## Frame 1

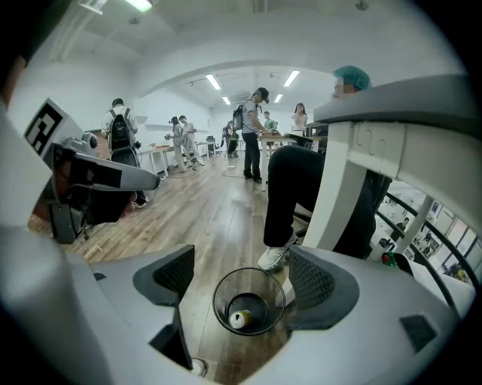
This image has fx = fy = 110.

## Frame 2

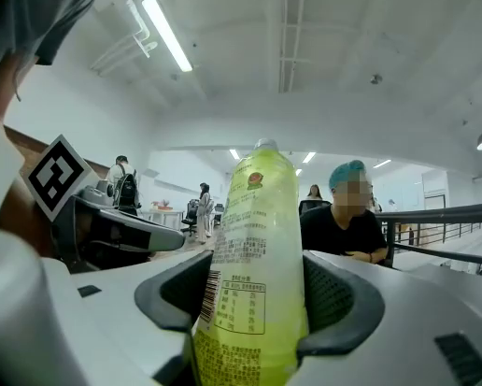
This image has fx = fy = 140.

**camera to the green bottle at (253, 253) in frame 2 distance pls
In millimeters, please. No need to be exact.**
Around 81 mm.

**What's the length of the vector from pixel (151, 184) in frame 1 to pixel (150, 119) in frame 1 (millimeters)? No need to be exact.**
I get 3636 mm.

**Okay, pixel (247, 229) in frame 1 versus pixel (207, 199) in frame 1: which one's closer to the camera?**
The closer one is pixel (247, 229) in frame 1.

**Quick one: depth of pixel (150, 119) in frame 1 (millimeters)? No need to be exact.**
2282 mm from the camera.

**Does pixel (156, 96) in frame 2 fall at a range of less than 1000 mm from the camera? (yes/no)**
no

